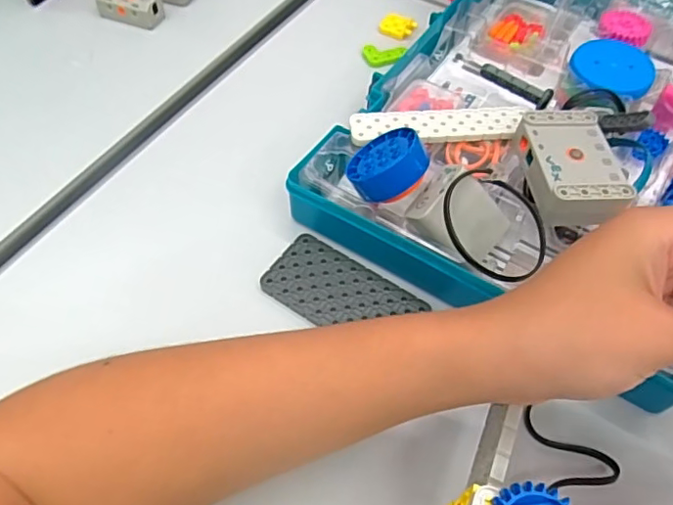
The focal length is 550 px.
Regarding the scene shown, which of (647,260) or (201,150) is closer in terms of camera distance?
(647,260)

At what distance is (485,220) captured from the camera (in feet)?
1.099

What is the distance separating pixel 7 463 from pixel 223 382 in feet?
0.286

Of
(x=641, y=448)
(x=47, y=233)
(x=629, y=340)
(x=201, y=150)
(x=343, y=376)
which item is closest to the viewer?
(x=629, y=340)

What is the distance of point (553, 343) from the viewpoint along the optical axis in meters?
0.206

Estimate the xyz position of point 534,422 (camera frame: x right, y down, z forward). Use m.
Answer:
(0.111, 0.095, 0.309)

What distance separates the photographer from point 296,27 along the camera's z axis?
19.59 inches

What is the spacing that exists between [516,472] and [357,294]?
0.135m

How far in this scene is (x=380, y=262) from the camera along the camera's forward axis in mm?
377

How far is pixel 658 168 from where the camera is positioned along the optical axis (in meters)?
0.393

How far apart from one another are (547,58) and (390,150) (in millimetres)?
221

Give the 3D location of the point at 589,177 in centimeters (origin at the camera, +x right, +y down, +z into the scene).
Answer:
(15.0, -4.4, 32.8)

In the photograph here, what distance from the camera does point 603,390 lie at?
0.673 feet

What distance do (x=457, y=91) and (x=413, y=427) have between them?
275 mm

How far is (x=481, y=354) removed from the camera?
0.213m

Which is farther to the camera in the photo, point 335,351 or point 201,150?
point 201,150

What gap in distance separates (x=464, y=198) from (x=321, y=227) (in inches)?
4.01

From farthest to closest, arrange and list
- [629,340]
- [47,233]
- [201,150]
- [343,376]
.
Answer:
1. [201,150]
2. [47,233]
3. [343,376]
4. [629,340]

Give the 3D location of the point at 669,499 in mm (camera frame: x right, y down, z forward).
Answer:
(178, 132, 295)

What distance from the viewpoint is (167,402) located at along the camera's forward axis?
224mm

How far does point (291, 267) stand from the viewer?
358 millimetres

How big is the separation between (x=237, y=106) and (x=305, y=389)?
0.286m

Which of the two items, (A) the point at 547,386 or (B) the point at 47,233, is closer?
(A) the point at 547,386
